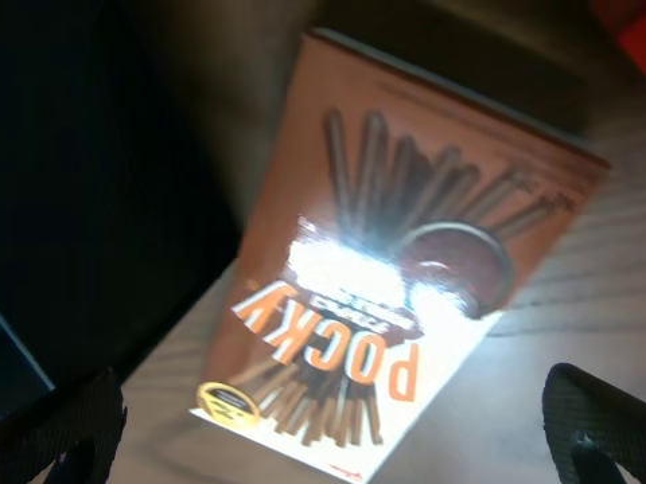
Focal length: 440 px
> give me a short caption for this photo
a pocky box on a wooden surface
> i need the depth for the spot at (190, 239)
138 mm.
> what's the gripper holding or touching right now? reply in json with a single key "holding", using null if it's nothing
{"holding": null}
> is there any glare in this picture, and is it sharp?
there's a bright white glare across the middle, and the picture is a bit blurry.
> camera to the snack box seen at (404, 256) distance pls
117 mm.
